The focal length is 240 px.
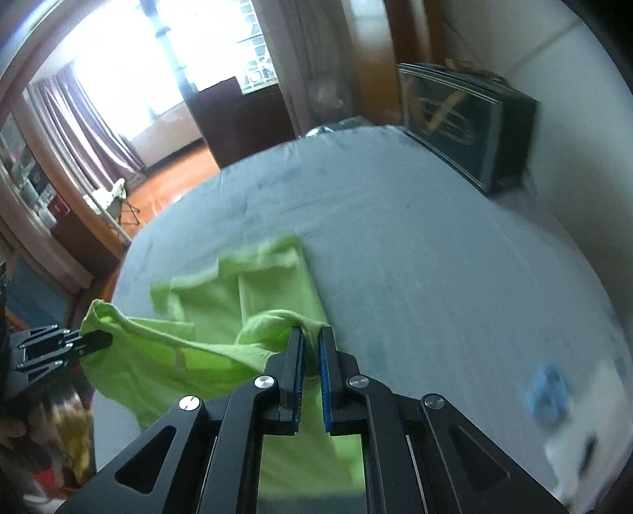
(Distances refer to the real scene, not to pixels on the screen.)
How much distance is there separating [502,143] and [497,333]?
0.806 feet

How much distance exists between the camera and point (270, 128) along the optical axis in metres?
1.655

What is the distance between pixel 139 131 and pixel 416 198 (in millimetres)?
4339

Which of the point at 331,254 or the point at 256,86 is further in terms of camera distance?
the point at 256,86

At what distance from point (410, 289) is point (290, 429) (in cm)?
20.5

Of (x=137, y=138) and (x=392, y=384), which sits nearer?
(x=392, y=384)

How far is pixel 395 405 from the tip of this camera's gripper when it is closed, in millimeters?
69

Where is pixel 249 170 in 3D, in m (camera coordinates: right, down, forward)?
(-0.136, -0.220, 0.481)

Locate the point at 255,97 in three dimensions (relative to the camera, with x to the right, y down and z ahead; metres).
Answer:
(-0.424, -1.296, 1.429)

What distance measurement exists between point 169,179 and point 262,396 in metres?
3.507

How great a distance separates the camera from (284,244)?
0.980 feet

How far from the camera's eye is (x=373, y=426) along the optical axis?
0.058 m

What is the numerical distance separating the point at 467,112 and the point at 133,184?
445.4 centimetres

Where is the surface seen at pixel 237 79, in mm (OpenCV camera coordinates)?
(-554, -1436, 1319)

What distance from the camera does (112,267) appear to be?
6.652 ft

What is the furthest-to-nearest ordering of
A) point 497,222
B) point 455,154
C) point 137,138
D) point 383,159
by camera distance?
point 137,138 > point 383,159 > point 455,154 > point 497,222

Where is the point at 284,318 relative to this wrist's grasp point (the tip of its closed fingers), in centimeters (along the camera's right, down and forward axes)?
(-1.7, -1.1, 0.2)

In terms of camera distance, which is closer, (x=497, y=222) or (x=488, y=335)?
(x=488, y=335)

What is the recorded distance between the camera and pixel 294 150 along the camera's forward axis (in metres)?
0.484

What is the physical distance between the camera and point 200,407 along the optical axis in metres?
0.063

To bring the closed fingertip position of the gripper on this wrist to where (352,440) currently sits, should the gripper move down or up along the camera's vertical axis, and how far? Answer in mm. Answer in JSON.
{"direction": "down", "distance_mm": 102}

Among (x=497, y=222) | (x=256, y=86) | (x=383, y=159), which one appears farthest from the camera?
(x=256, y=86)

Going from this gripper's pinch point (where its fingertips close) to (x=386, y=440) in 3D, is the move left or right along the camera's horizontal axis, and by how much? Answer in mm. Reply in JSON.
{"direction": "right", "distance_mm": 19}

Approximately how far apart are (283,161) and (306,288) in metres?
0.329

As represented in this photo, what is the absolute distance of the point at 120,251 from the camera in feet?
6.745

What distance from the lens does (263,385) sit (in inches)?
3.10

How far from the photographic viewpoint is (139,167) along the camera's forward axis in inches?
120.64
